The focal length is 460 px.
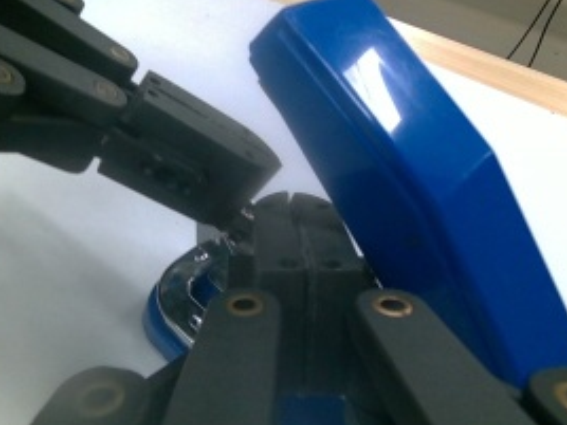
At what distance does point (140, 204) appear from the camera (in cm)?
16.9

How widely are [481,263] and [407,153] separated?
0.021 metres

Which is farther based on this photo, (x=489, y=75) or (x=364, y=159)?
(x=489, y=75)

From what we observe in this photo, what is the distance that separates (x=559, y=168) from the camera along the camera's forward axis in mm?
217

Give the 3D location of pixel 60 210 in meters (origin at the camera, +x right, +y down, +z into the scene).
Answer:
(-0.081, -0.001, 0.162)

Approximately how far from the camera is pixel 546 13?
45.74 inches

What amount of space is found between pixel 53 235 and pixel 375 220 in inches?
4.74

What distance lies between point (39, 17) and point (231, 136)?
4.9 cm

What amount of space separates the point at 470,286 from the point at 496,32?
4.482 feet

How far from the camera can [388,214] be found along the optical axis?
76 mm

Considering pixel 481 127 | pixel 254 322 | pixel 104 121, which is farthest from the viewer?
pixel 481 127

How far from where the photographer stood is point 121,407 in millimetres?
50

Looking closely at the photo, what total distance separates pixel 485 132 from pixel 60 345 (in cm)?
20.7

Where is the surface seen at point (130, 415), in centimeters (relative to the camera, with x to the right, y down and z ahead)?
(-1.7, 2.2, 4.9)

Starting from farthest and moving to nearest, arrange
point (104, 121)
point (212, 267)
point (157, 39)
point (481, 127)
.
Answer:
point (157, 39), point (481, 127), point (212, 267), point (104, 121)

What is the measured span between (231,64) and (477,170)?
202 millimetres

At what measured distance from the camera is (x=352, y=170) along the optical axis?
0.076 meters

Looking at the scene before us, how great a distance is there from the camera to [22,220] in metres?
0.156

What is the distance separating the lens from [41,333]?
0.420 ft

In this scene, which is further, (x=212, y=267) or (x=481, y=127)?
(x=481, y=127)

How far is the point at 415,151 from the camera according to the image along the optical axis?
0.237 feet

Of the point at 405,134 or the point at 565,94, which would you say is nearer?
the point at 405,134

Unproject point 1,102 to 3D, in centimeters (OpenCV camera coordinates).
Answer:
(-4.8, -1.9, 7.4)
